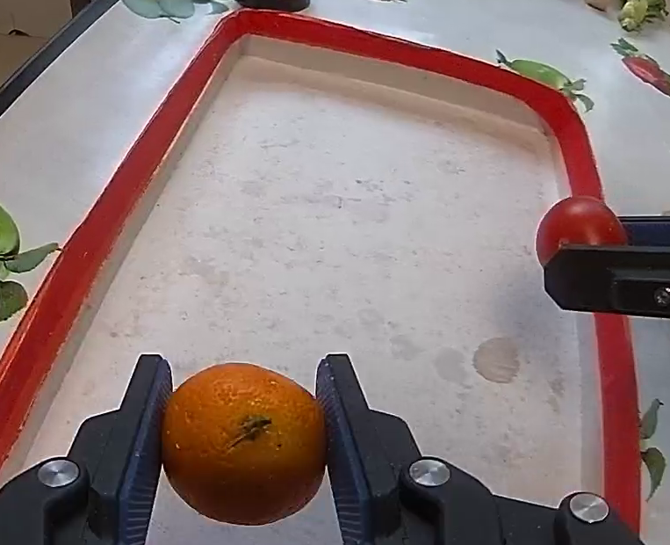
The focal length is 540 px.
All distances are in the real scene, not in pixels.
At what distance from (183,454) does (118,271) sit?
0.118 meters

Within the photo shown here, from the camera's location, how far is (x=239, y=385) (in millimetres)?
103

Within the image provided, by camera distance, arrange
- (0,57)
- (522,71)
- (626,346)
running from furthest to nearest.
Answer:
(0,57) → (522,71) → (626,346)

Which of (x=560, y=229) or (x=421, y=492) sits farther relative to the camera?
(x=560, y=229)

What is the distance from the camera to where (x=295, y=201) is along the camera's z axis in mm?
234

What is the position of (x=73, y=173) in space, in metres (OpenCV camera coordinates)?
(-0.114, -0.043, 0.215)

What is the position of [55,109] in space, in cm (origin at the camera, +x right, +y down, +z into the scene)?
(-13.1, -7.7, 22.3)

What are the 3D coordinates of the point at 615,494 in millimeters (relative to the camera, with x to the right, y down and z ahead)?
(100, 77, 160)

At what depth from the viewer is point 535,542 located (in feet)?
0.242

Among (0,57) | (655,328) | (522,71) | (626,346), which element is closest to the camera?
(626,346)

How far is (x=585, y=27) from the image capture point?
1.428 ft

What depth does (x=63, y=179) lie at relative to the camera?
0.691 ft

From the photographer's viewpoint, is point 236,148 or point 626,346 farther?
point 236,148

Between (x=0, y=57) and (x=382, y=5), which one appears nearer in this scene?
(x=382, y=5)

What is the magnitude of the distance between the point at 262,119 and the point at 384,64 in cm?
8.3

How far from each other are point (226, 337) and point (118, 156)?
10.5cm

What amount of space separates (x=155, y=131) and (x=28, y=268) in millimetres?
77

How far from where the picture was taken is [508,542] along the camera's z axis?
0.244ft

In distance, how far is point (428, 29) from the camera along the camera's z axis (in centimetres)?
36.2

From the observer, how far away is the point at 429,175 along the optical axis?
0.259 meters

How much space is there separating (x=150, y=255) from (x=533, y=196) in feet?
0.624

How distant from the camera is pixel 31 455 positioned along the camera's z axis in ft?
0.481

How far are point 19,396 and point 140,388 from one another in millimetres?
70
